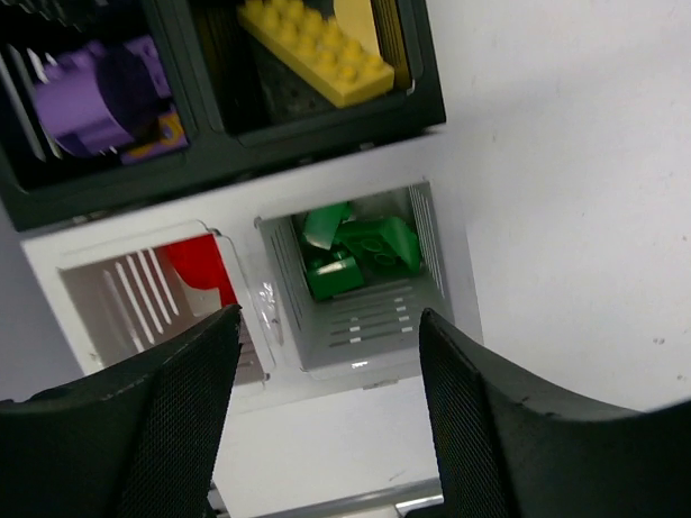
Query: The surface at (19, 324) is further than the yellow brick located at (314, 46) by how much, in m?
Result: It's 0.071 metres deeper.
Query: The surface at (183, 12) — depth, in m?
Result: Roughly 0.163 metres.
Query: Length of the straight line joining the yellow brick located at (314, 46) and the surface at (19, 324), in m?
Result: About 0.257 metres apart.
Query: The surface at (441, 217) and the surface at (96, 297): which one is nearer to the camera?
Result: Going with the surface at (441, 217).
